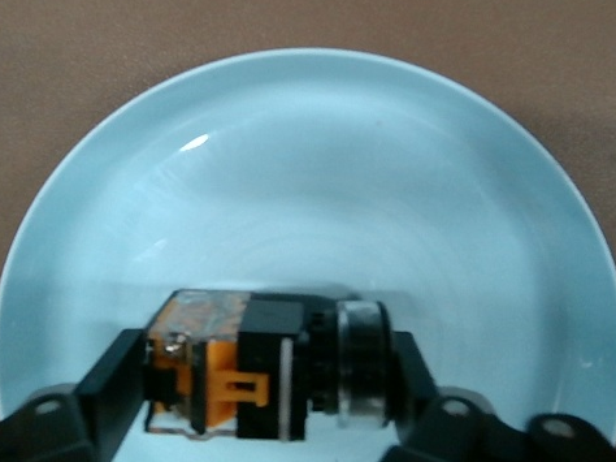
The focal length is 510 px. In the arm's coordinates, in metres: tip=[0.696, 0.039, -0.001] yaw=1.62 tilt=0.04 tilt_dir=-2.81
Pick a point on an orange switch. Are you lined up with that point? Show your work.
Orange switch: at (260, 367)
Where the gripper would land: (266, 366)
Gap right in the image ≈ 0.002 m
Gap up in the image ≈ 0.016 m
Image right, in the arm's axes = (cos(yaw), sin(yaw)) = (cos(1.62), sin(1.62)) = (-0.049, 0.999)
Image up, in the arm's axes = (-sin(yaw), cos(yaw)) = (-0.999, -0.049)
Move = gap right × image right + gap up × image up = 0.002 × (-0.049, 0.999) + 0.016 × (-0.999, -0.049) = (-0.016, 0.001) m
Goal = tip + move = (0.696, 0.039) + (-0.016, 0.001) = (0.680, 0.040) m
Distance to move = √((-0.016)² + 0.001²) = 0.016 m
Lined up (within 0.02 m)? 0.016 < 0.02, so yes
